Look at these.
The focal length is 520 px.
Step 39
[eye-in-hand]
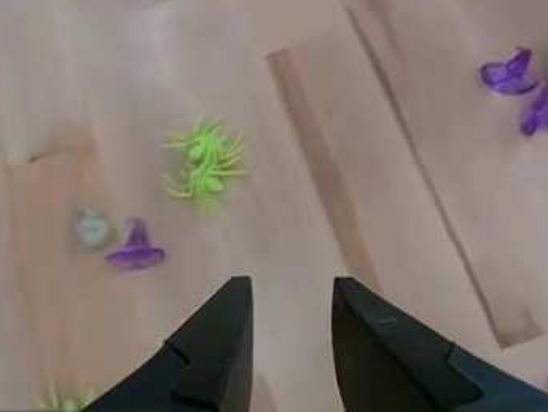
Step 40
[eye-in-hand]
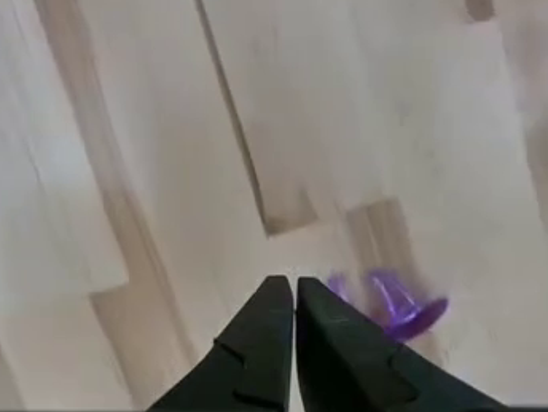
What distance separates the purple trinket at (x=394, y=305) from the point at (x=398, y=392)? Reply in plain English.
The 3D distance between the purple trinket at (x=394, y=305) and the point at (x=398, y=392) comes to 10.7 centimetres.
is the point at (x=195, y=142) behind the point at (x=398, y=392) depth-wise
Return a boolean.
True
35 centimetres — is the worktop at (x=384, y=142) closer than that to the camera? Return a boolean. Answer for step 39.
True
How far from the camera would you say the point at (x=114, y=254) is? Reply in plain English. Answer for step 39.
From the lens, the point at (x=114, y=254) is about 21.6 centimetres away.
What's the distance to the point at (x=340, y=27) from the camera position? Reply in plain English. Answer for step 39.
The point at (x=340, y=27) is at a depth of 24.5 centimetres.
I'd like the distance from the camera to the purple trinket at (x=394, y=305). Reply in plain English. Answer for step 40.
The purple trinket at (x=394, y=305) is at a depth of 16.6 centimetres.
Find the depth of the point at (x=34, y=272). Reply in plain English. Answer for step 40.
The depth of the point at (x=34, y=272) is 15.1 centimetres.
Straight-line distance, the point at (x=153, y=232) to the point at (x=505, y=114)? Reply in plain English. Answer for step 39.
The distance separating the point at (x=153, y=232) and the point at (x=505, y=114) is roughly 15.9 centimetres.
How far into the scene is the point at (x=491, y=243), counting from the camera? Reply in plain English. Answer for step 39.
The depth of the point at (x=491, y=243) is 20.8 centimetres.
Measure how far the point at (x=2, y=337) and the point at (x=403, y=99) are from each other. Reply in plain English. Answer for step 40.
The straight-line distance between the point at (x=2, y=337) and the point at (x=403, y=99) is 14.2 centimetres.
